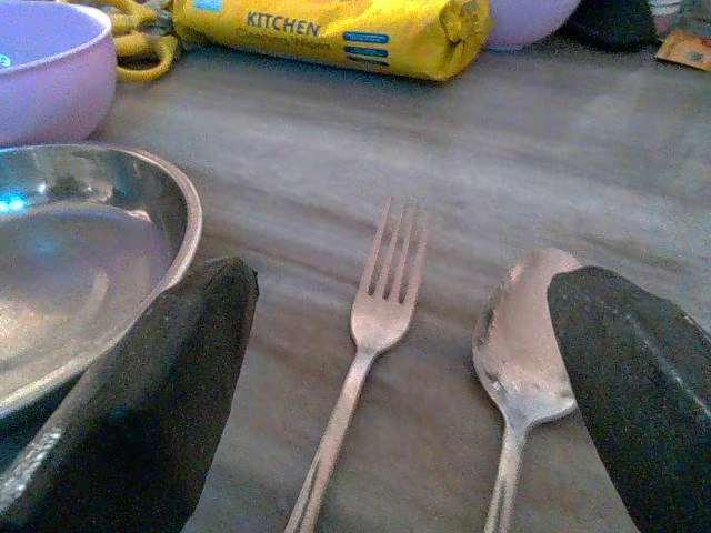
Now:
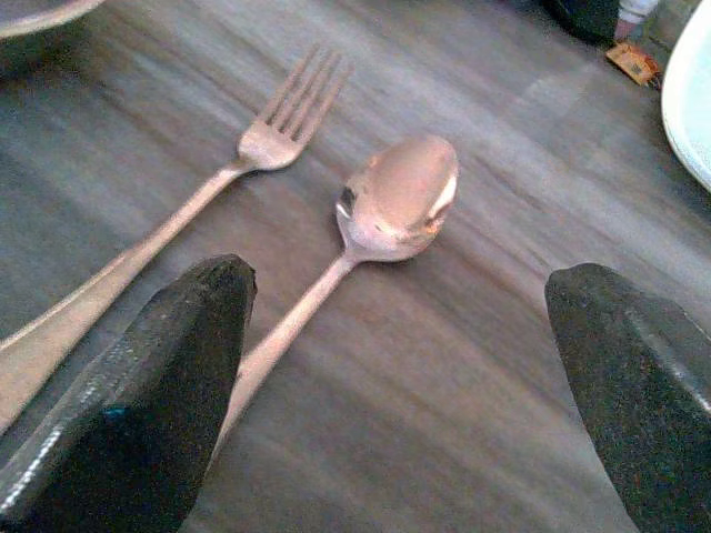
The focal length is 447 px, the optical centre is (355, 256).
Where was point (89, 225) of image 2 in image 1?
[246, 488]
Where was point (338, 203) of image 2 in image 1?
[474, 361]
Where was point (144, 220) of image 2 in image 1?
[294, 461]
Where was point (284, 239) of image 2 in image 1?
[437, 427]
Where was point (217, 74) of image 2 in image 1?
[303, 256]
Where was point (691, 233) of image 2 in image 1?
out of view
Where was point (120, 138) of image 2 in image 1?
hidden
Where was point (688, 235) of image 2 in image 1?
out of view
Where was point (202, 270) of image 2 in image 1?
on the gripper
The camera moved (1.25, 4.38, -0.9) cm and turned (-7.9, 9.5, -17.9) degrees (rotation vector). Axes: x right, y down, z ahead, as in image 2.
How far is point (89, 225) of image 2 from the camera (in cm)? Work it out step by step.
Match in image 1: (246, 488)
Lens distortion: small
Corrected for the turn = (246, 488) rotated by (7.9, -9.5, 17.9) degrees = (114, 372)
Parallax in y = 372 - 225 = 147 px
Pixels from centre = 372 - 256 = 116 px
Depth = (focal length * move down - pixels from centre * move ahead) / parallax = (447 * 4.38 - 116 * (-0.9)) / 147 = (1957.86 - (-104.4)) / 147 = 2062.26 / 147 = 14.0 cm
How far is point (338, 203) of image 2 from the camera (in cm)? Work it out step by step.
Match in image 1: (474, 361)
Lens distortion: small
Corrected for the turn = (474, 361) rotated by (7.9, -9.5, 17.9) degrees = (370, 315)
Parallax in y = 315 - 203 = 112 px
Pixels from centre = 315 - 256 = 59 px
Depth = (focal length * move down - pixels from centre * move ahead) / parallax = (447 * 4.38 - 59 * (-0.9)) / 112 = (1957.86 - (-53.1)) / 112 = 2010.96 / 112 = 18.0 cm
